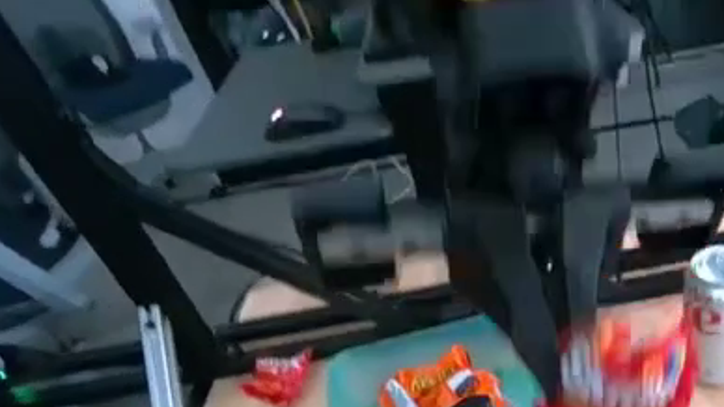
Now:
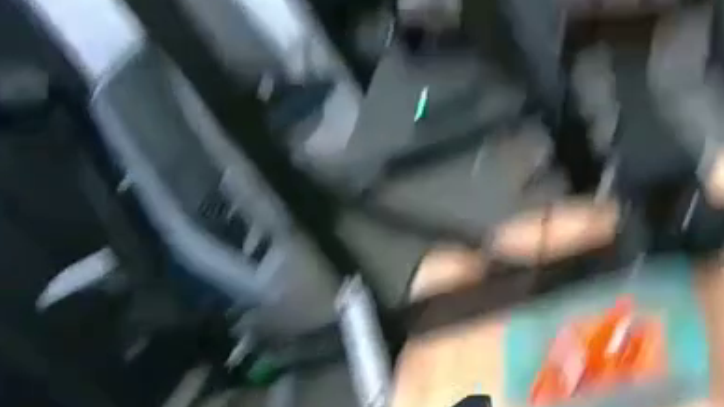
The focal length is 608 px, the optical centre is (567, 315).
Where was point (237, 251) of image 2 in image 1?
[30, 242]
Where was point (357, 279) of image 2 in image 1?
[159, 304]
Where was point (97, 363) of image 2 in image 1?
out of view
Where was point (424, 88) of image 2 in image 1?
[280, 100]
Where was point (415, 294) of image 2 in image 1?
[238, 324]
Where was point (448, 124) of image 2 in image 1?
[301, 139]
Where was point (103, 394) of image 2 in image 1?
out of view
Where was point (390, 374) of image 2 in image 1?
out of view
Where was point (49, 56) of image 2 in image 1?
out of view
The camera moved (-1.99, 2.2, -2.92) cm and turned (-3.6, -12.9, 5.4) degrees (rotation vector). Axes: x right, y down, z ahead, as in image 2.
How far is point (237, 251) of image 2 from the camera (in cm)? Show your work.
In image 1: (30, 242)
Lens distortion: too large to triangulate
Depth by eye ≈ 169.3 cm
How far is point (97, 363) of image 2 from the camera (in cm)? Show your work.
In image 1: out of view, so can't triangulate
Depth by eye ≈ 203.2 cm
